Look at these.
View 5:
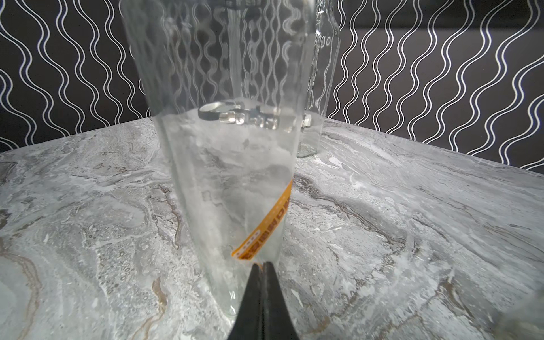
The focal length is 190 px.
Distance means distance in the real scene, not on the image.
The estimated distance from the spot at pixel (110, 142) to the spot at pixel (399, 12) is 0.673 meters.
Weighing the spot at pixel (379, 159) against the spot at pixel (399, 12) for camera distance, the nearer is the spot at pixel (379, 159).
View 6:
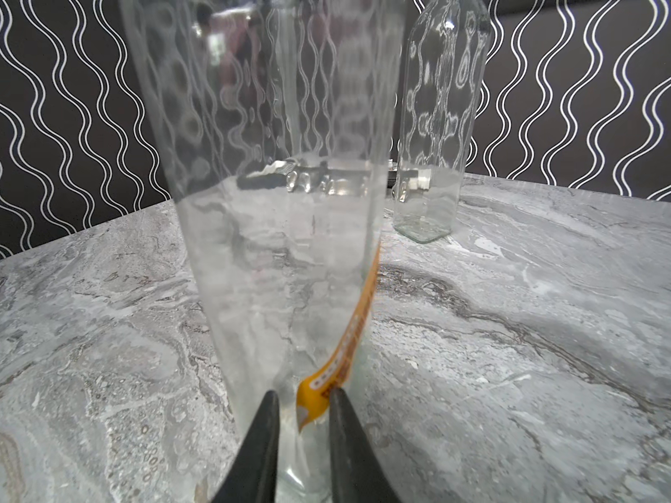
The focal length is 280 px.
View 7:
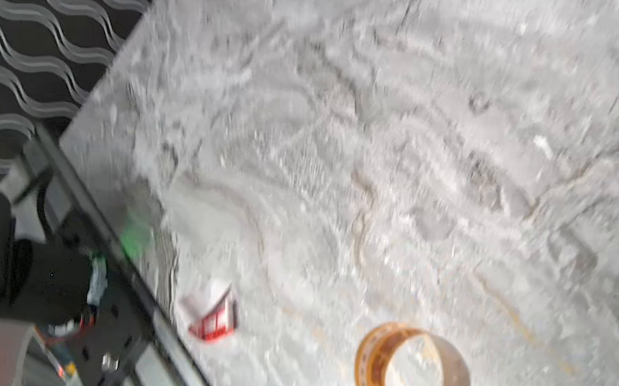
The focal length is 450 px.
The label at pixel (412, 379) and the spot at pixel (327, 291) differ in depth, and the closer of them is the label at pixel (412, 379).
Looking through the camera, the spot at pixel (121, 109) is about 0.546 meters away.
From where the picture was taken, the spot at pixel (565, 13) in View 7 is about 0.257 meters away.
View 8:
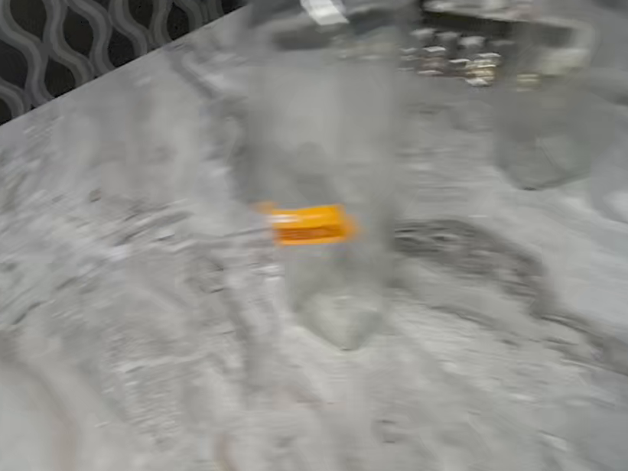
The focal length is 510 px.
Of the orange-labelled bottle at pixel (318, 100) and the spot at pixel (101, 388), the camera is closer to the orange-labelled bottle at pixel (318, 100).
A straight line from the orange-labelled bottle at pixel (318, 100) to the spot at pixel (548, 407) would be 0.205 meters long.
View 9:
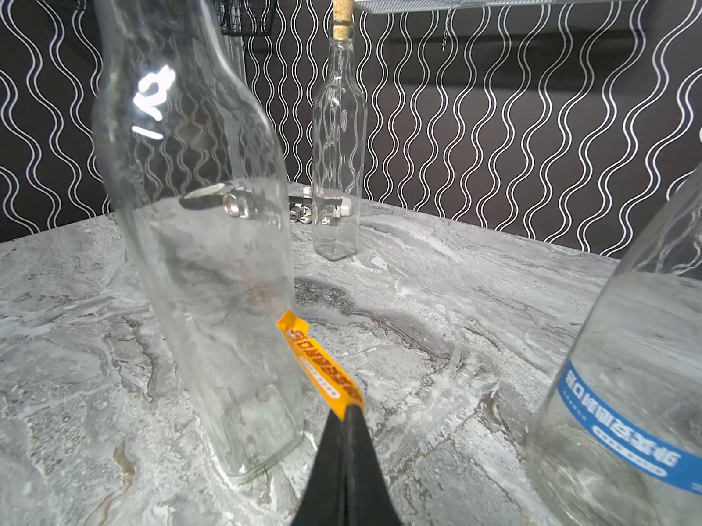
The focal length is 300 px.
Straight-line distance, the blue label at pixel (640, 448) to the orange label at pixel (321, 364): 0.145 meters.
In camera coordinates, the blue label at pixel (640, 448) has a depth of 0.132 meters.
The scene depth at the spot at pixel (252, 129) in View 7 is 0.397 meters.
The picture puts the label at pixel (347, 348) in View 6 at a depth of 0.100 meters.
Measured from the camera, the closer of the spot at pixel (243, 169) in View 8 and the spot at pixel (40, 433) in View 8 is the spot at pixel (40, 433) in View 8.
